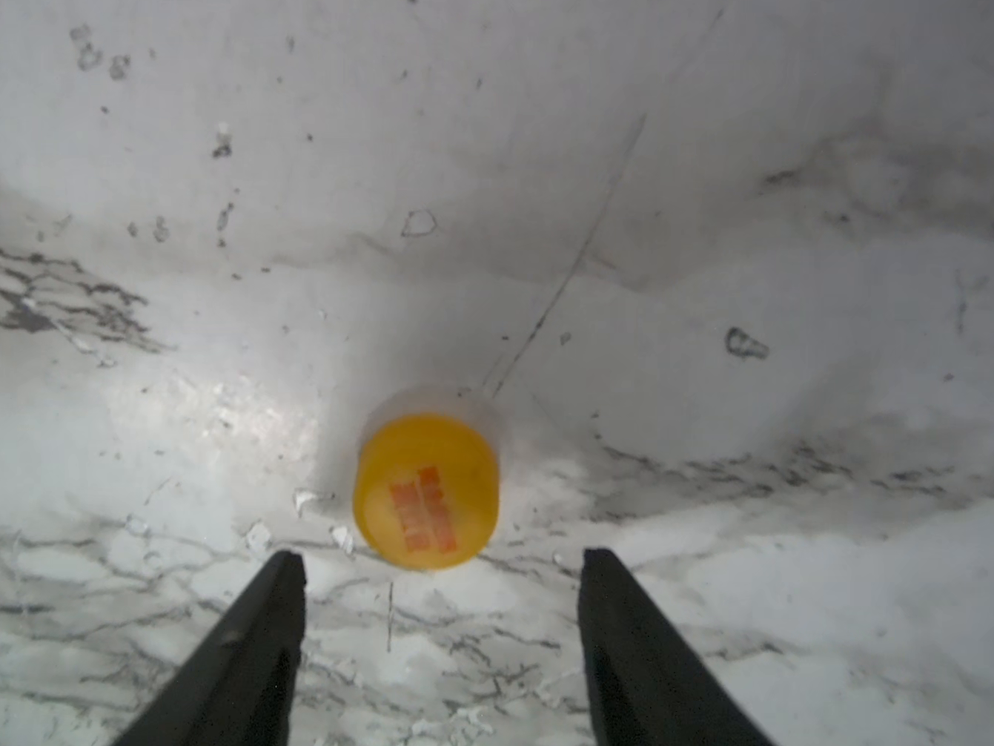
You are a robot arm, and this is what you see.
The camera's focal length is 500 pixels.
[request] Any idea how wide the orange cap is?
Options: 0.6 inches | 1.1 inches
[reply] 1.1 inches
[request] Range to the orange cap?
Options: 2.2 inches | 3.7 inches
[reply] 3.7 inches
